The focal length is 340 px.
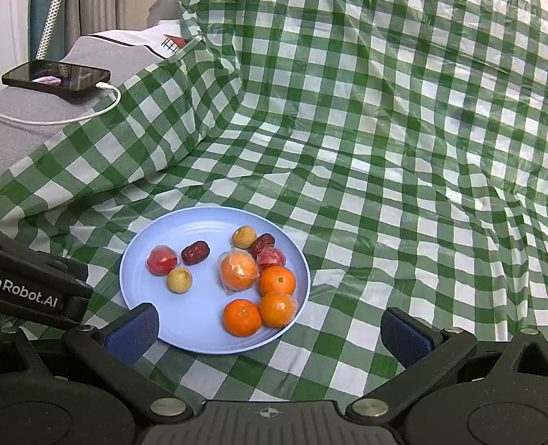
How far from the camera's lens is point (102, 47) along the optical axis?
456mm

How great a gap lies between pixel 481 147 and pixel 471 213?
7.01 inches

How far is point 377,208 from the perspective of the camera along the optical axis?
50.3 centimetres

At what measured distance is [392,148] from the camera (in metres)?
0.615

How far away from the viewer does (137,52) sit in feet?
1.556

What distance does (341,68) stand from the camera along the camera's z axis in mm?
619

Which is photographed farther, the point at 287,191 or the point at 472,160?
the point at 472,160

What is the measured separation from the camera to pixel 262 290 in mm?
343

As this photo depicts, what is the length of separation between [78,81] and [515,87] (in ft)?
2.536

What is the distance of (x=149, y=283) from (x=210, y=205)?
14.9cm

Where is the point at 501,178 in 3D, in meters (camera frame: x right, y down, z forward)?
(0.467, -0.092, 0.587)

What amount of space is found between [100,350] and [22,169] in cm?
30.1

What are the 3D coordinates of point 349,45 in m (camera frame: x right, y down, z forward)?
(0.148, -0.348, 0.596)

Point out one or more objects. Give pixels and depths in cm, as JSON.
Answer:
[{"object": "plastic-wrapped orange", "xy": [238, 271], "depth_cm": 33.9}, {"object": "light blue plate", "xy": [200, 333], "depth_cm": 31.1}]

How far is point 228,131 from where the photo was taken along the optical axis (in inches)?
24.54

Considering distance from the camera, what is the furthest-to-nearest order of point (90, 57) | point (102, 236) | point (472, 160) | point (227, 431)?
point (472, 160)
point (90, 57)
point (102, 236)
point (227, 431)

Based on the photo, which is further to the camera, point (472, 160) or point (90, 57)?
point (472, 160)

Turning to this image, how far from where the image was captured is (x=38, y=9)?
25.15 inches
